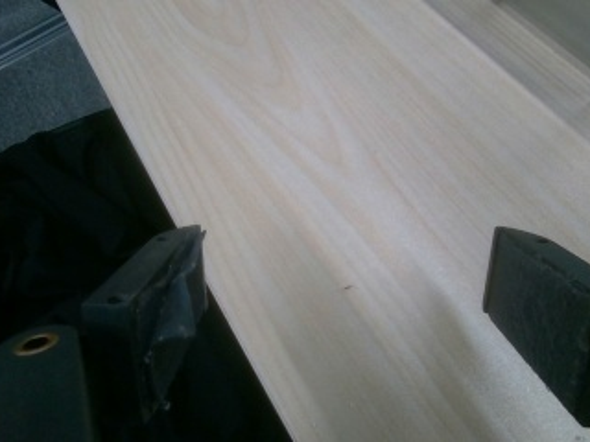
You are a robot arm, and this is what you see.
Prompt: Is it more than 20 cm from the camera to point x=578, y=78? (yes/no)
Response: no

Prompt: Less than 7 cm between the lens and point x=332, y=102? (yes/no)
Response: no

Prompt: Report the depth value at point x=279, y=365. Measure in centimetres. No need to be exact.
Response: Point x=279, y=365 sits about 12 cm away.

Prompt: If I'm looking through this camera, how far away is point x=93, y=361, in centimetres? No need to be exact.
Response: 6 cm.

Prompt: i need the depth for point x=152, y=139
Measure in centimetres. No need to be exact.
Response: Point x=152, y=139 sits about 16 cm away.

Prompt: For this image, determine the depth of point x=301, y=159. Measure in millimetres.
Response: It's 150 mm away.

